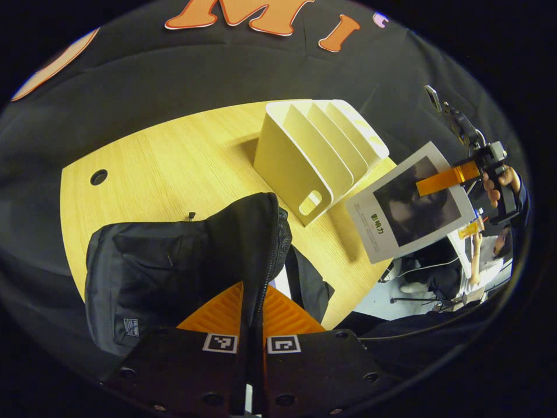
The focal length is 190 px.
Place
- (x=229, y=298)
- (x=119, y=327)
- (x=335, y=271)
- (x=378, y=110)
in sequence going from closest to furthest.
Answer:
(x=229, y=298) < (x=119, y=327) < (x=335, y=271) < (x=378, y=110)

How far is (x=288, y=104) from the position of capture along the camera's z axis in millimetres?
353

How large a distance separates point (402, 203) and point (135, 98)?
0.689 m

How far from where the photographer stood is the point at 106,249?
0.210 metres

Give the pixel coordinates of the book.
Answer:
[411,212]

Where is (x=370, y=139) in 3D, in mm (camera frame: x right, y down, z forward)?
(276, -228, 461)

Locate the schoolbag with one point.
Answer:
(158, 261)

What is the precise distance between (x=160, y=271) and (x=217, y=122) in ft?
1.758

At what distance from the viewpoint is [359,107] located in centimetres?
90.9

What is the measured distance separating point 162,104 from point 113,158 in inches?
9.34

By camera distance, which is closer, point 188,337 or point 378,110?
point 188,337

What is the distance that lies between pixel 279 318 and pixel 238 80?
26.68 inches

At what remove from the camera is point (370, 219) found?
0.367 m

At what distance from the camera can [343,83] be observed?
2.217 ft

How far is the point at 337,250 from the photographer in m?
0.435

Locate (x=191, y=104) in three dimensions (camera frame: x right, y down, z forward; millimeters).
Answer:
(-268, -393, 469)

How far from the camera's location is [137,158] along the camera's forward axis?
389 millimetres

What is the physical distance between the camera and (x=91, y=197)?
296 mm
